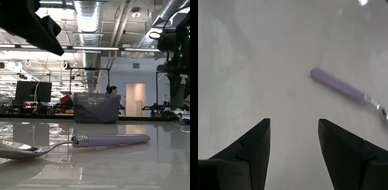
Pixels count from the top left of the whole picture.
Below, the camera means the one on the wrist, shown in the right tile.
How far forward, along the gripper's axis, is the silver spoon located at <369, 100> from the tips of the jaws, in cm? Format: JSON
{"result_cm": 13.5}

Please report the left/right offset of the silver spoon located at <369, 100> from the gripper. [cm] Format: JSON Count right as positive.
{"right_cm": 12.2}

